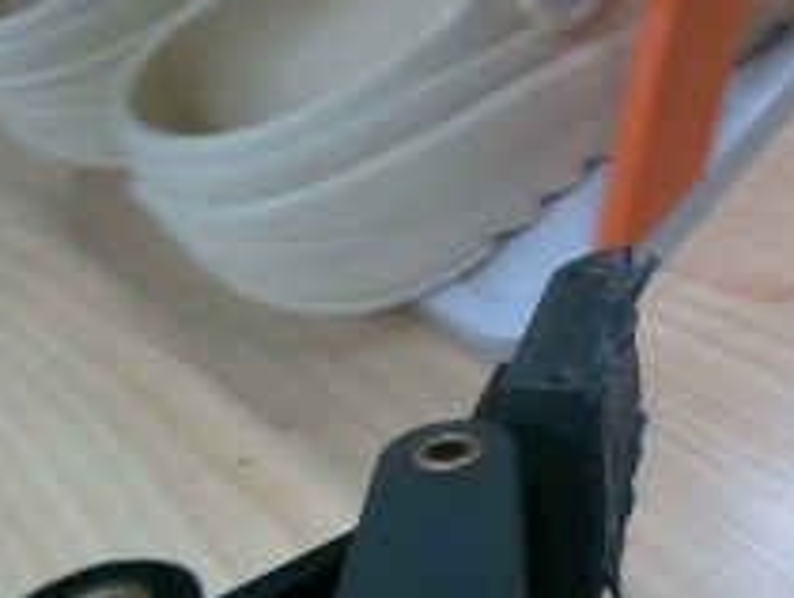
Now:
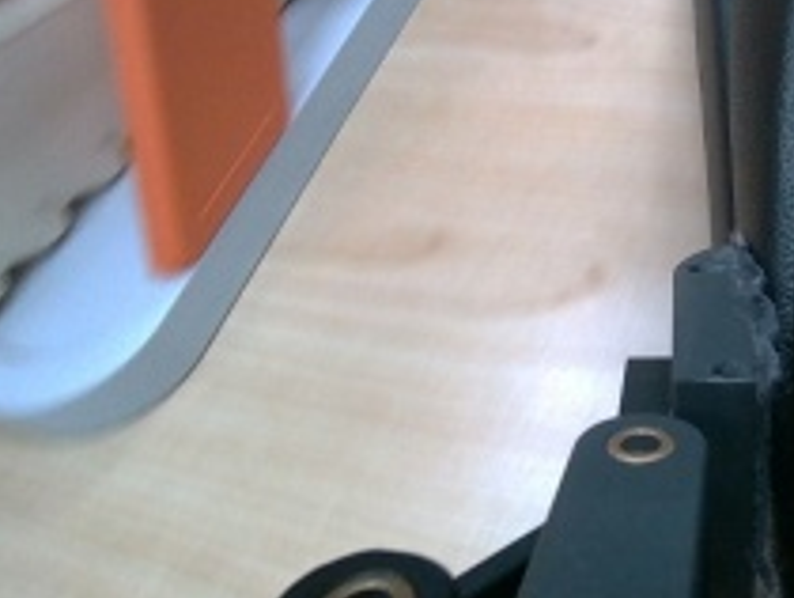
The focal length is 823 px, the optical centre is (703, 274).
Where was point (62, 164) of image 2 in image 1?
[551, 171]
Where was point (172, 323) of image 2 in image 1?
hidden
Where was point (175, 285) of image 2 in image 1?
hidden
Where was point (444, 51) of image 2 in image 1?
out of view
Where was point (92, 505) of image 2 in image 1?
hidden
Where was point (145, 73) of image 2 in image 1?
[638, 123]
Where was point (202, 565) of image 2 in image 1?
hidden
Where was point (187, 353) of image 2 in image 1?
hidden
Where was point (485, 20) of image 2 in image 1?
out of view
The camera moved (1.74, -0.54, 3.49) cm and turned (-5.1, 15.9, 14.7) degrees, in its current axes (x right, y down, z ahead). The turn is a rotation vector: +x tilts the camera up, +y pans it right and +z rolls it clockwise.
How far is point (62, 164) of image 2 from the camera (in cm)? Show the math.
In image 1: (551, 171)
Lens distortion: small
With the camera's turn undone = (551, 171) rotated by (5.1, -15.9, -14.7) degrees = (259, 160)
Shift in x = 259 - 62 = 197 px
Pixels from centre = 259 - 703 = -444 px
Depth = (focal length * move right - pixels from centre * move ahead) / shift = (823 * 1.74 - (-444) * 3.49) / 197 = (1432.02 - (-1549.56)) / 197 = 2981.58 / 197 = 15.1 cm
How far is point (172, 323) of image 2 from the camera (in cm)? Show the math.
In image 1: hidden, so can't triangulate
Depth by eye ~ 14.4 cm
